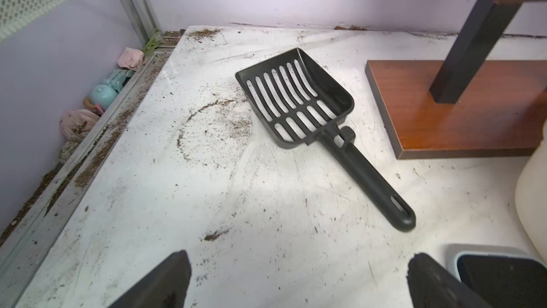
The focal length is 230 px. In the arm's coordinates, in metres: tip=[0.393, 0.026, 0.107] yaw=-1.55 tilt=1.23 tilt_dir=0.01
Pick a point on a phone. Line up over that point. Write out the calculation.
Phone: pixel (513, 282)
Going straight down, the gripper lands at: (300, 307)
Error right in the picture ≈ 0.157 m
Error up in the picture ≈ 0.012 m
Picture right, in the arm's axes = (cos(yaw), sin(yaw)) = (cos(-1.55), sin(-1.55)) = (0.021, -1.000)
Picture up, in the arm's axes = (-sin(yaw), cos(yaw)) = (1.000, 0.021)
Move = error right × picture right + error up × picture up = 0.157 × (0.021, -1.000) + 0.012 × (1.000, 0.021) = (0.015, -0.157) m
Target = tip + move = (0.393, 0.026) + (0.015, -0.157) = (0.408, -0.131) m
Distance to move = √(0.015² + (-0.157)²) = 0.158 m
Lined up before the move (within 0.02 m)? 0.158 ≥ 0.02, so no
